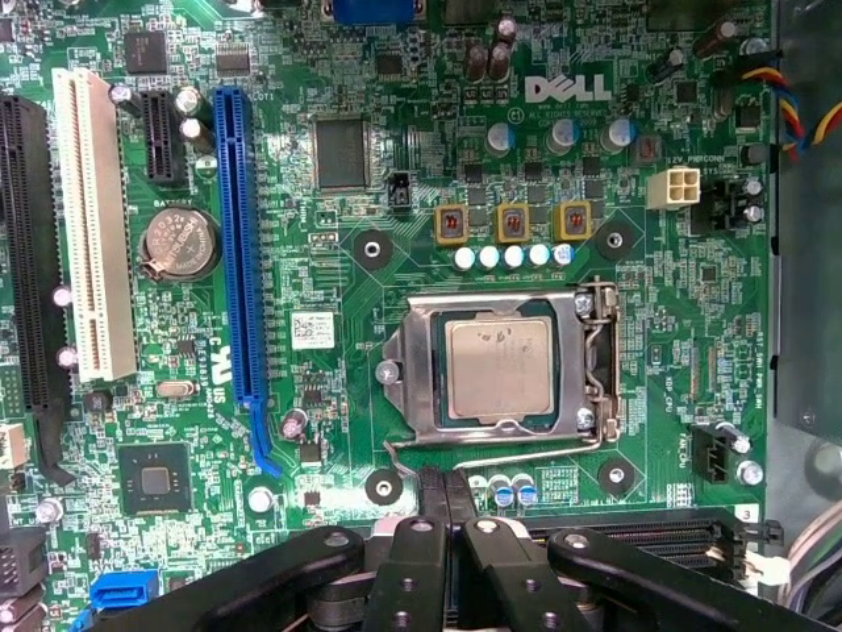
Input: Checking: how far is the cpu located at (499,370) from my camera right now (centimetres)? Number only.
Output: 15.9
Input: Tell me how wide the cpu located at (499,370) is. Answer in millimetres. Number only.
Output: 32
